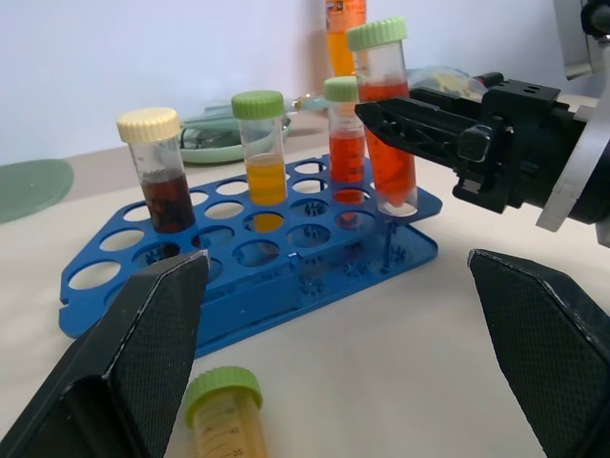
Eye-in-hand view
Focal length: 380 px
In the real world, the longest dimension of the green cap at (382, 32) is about three centimetres.
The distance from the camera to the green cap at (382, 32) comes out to twenty centimetres.
